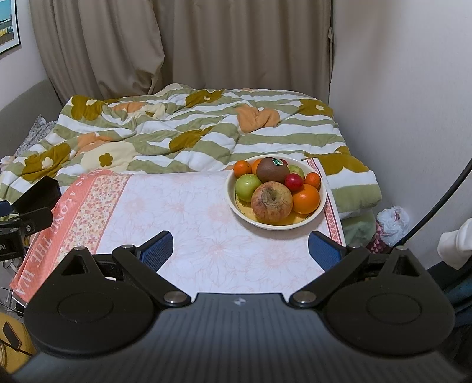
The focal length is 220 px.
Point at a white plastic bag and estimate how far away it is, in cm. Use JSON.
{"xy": [394, 220], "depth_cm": 67.2}
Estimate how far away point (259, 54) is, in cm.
129.2
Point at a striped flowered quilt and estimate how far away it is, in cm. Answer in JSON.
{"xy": [182, 128], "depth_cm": 102.0}
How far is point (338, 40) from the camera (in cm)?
102.6
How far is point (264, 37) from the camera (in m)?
1.20
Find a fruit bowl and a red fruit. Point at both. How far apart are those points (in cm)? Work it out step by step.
Fruit bowl: at (294, 221), depth ≈ 39.5 cm
Red fruit: at (294, 182), depth ≈ 38.1 cm
Gap across the image ≈ 7.2 cm
Depth gap = 39.5 - 38.1 = 1.4 cm
Total distance = sqrt(gap across the image^2 + depth gap^2) = sqrt(7.2^2 + 1.4^2) = 7.3 cm
